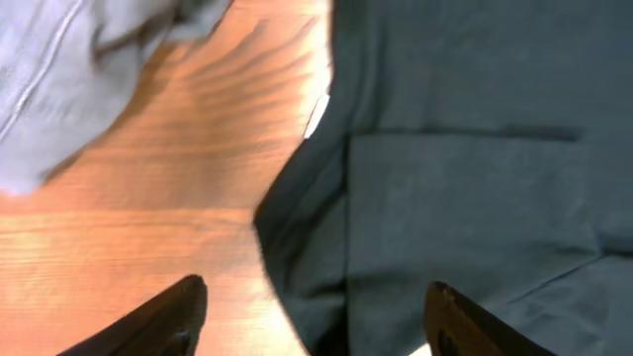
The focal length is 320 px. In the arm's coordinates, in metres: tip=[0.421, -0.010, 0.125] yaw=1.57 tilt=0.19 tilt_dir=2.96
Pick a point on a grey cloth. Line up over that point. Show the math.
Grey cloth: at (68, 68)
Where the gripper would land: (309, 177)
Gap right in the picture ~ -0.097 m
Gap up in the picture ~ 0.066 m
Picture right, in the arm's axes = (cos(yaw), sin(yaw)) = (cos(1.57), sin(1.57)) = (0.001, 1.000)
Picture up, in the arm's axes = (-sin(yaw), cos(yaw)) = (-1.000, 0.001)
Move = gap right * picture right + gap up * picture up = -0.097 * (0.001, 1.000) + 0.066 * (-1.000, 0.001) = (-0.066, -0.097) m
Target = tip + move = (0.421, -0.010) + (-0.066, -0.097) = (0.355, -0.107) m
Length of the move = sqrt((-0.066)**2 + (-0.097)**2) = 0.117 m
Lined up before moving (within 0.02 m)? 0.117 >= 0.02, so no
